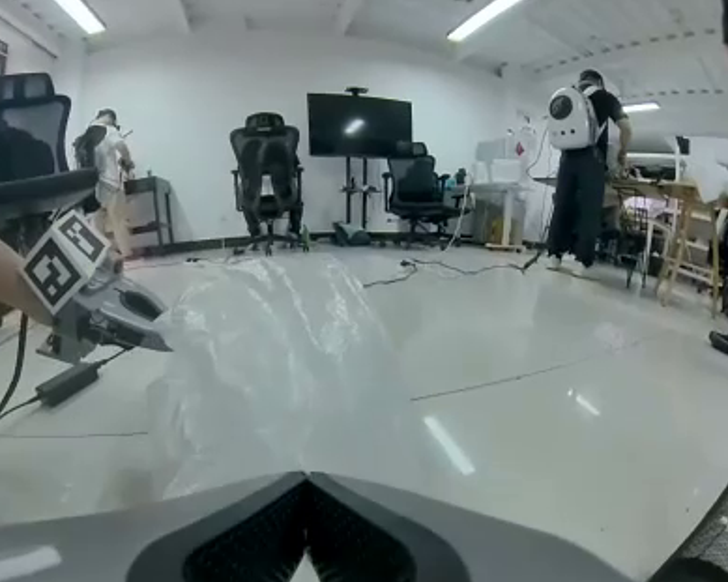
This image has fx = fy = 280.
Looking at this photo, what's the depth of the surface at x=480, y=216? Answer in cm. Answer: Depth: 406.1 cm.
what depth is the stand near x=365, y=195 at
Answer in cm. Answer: Approximately 353.7 cm.
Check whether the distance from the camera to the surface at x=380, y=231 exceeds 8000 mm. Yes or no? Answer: no
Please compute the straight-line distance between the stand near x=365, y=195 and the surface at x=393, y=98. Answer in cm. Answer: Roughly 141.5 cm.
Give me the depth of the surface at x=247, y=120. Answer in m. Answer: Approximately 2.040 m.
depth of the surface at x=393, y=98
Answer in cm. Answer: About 351.8 cm.
